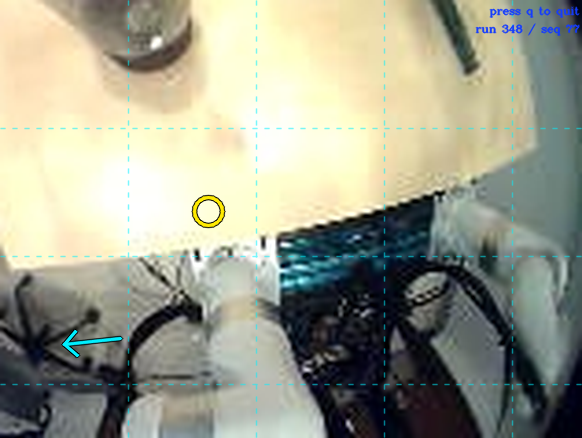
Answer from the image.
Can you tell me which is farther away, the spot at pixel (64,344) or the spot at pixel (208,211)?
the spot at pixel (64,344)
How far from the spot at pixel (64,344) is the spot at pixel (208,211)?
1472 mm
